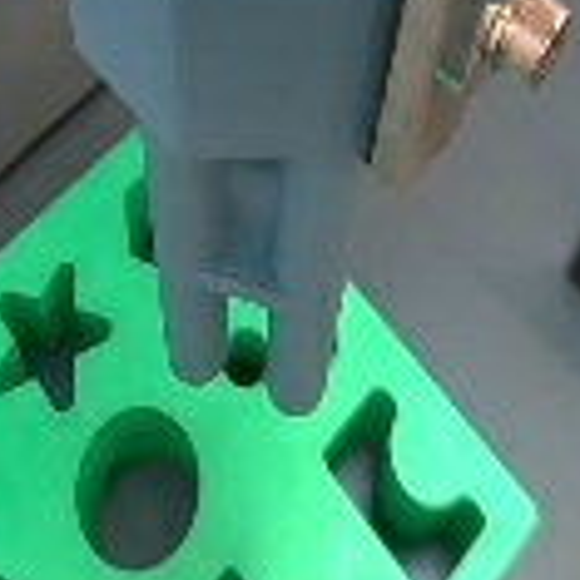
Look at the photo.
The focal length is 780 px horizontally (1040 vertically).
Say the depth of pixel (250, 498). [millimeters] Somewhere near 335 millimeters.
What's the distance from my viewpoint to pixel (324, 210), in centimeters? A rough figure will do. I'd say 16 centimeters.
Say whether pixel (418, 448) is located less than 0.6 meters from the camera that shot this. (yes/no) yes
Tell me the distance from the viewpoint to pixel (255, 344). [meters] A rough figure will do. The depth is 0.37 meters.
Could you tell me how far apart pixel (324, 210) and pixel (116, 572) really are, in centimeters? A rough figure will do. approx 20 centimeters
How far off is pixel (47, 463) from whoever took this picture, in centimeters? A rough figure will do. Around 33 centimeters.
